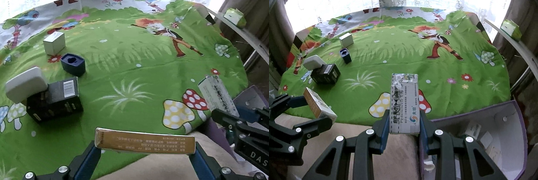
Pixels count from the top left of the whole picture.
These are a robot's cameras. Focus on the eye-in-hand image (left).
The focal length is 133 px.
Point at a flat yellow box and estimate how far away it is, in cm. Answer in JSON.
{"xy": [144, 144], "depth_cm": 9.4}
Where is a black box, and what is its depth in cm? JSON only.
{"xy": [55, 100], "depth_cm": 14.3}
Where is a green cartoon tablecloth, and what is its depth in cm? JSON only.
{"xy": [136, 69], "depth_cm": 25.5}
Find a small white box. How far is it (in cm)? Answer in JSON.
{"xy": [54, 43], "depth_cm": 21.6}
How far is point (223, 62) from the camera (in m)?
0.341
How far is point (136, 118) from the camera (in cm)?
19.7
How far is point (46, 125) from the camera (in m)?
0.158
